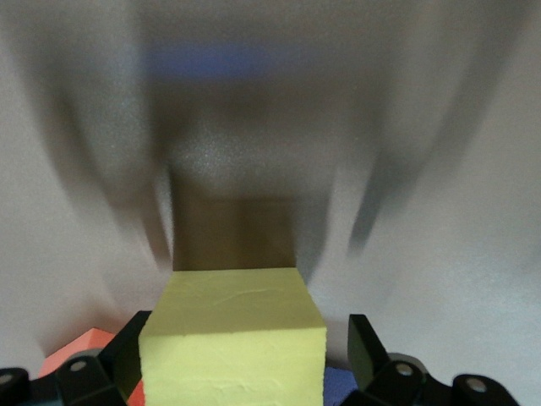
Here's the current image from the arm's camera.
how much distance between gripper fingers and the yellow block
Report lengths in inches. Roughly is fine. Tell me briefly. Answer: That's about 2 inches.
